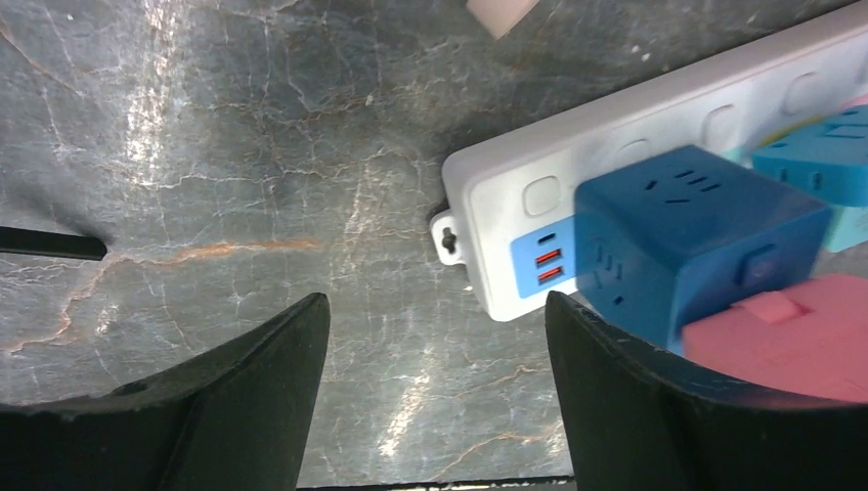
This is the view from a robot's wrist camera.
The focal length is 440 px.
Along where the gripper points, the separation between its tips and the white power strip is 8.8 cm.
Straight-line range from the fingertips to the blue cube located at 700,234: 8.7 cm.
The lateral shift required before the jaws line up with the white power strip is 14.5 cm right.
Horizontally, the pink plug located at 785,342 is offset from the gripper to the right.
